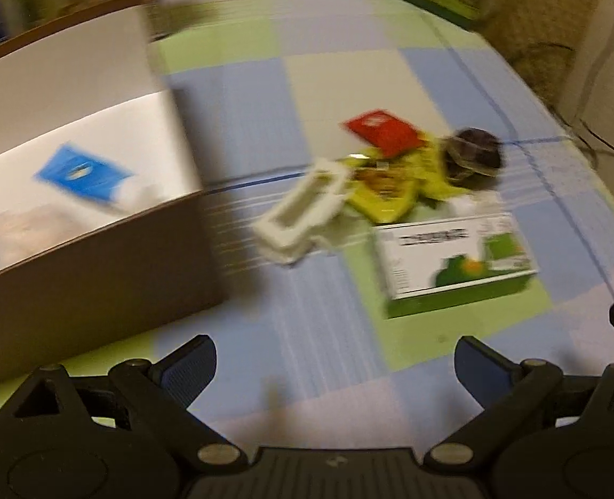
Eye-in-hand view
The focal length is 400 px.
Input: So how far is the open carton at 79,247 from the flat box at 453,258? Write numbers in words.
Output: twenty-two centimetres
Input: For this photo, is the open carton at 79,247 or pixel 369,396 closer to the camera?
Output: the open carton at 79,247
Input: In this picture, how far from the camera is the flat box at 453,258? Write numbers in words.
Output: twenty-five centimetres
Input: Between pixel 225,157 and pixel 246,394, what's closest to the camera?
Output: pixel 246,394
Input: If I'm looking through this camera, how far away is pixel 34,300? Write numbers in words.
Output: sixteen centimetres
Input: Give me the range from the camera to pixel 402,2. Write numbers in words.
Output: fifty centimetres
Input: does pixel 223,72 sit closer to the lens than pixel 114,132 does
Output: no
